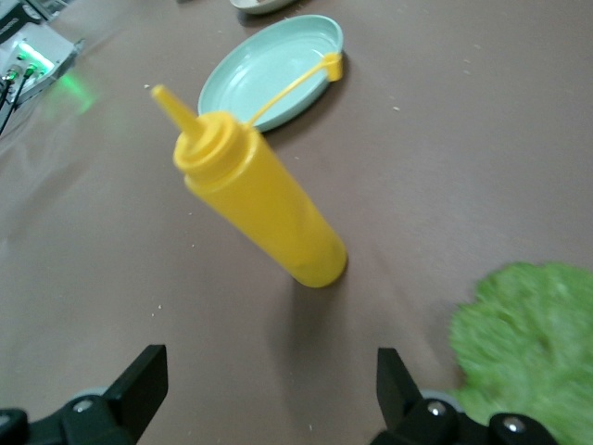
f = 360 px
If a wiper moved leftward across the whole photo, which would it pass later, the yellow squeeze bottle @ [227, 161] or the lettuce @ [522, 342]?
the yellow squeeze bottle
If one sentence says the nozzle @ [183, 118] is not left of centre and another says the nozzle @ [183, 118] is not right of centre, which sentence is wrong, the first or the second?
the first
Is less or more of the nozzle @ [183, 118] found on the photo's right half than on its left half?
less
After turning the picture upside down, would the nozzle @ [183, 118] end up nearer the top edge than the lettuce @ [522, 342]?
no
